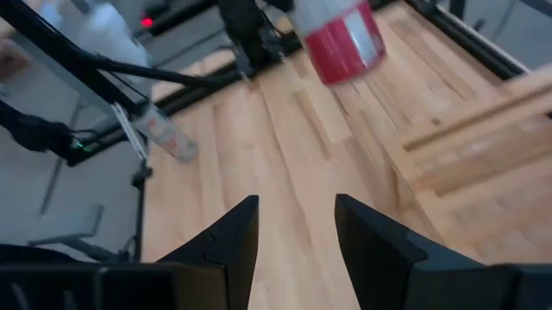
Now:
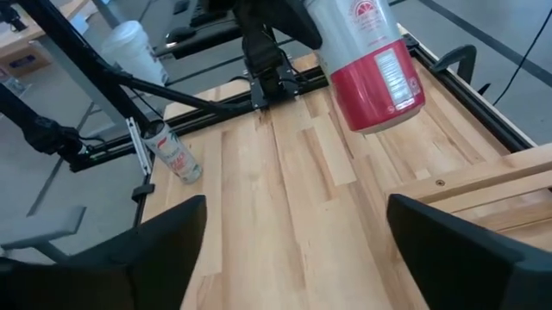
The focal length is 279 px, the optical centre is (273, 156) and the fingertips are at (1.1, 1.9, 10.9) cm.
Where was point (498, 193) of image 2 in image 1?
[495, 124]
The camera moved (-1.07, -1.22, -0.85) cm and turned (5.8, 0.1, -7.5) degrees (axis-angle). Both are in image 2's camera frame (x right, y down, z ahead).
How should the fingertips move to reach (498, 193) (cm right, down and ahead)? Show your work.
In image 1: (495, 124)
Lens distortion: small
Without the rotation = (495, 124) rotated by (-5.8, -0.1, 7.5) degrees = (494, 181)
Disparity in y = 181 - 193 = -12 px
Pixels from centre = 181 - 156 = 25 px
Depth = (focal length * move down - pixels from centre * move ahead) / disparity = (279 * (-1.22) - 25 * (-0.85)) / (-12) = (-340.38 - (-21.25)) / (-12) = -319.13 / (-12) = 26.6 cm
Right of the camera: about 21.9 cm
Down from the camera: about 3.6 cm
Offset = (right, down, depth) - fingertips = (21.9, 3.6, 26.6) - (1.1, 1.9, 10.9) = (20.8, 1.7, 15.7) cm
Between the fingers? no
